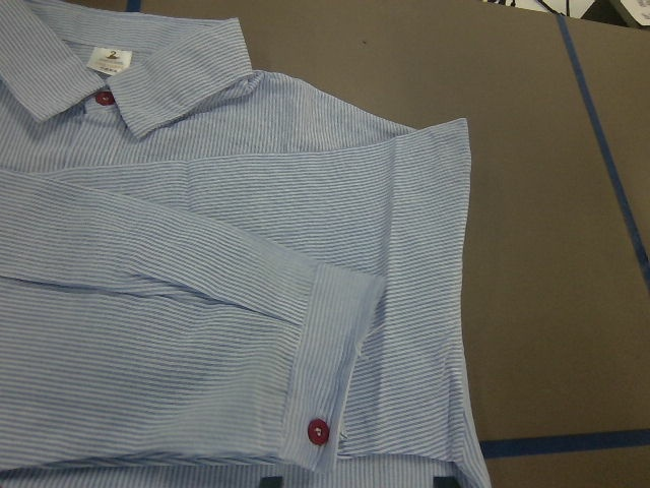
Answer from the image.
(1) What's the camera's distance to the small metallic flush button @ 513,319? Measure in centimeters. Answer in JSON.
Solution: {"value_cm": null}
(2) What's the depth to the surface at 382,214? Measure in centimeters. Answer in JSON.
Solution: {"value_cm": 32.7}
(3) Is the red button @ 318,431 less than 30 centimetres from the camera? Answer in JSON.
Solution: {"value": true}
